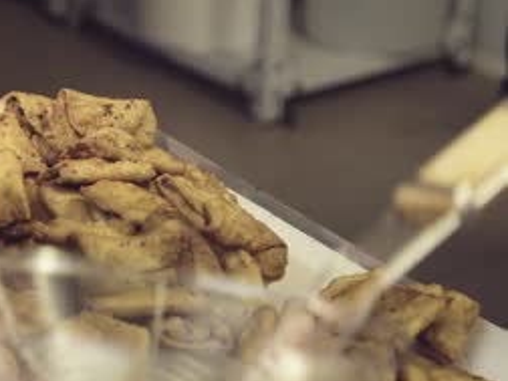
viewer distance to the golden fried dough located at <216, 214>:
1.6 m.
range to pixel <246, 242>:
1.6 m.
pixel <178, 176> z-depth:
1.6 m.
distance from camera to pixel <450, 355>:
1.5 m.
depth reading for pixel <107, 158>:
1.6 m.
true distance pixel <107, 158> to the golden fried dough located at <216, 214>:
0.1 m.
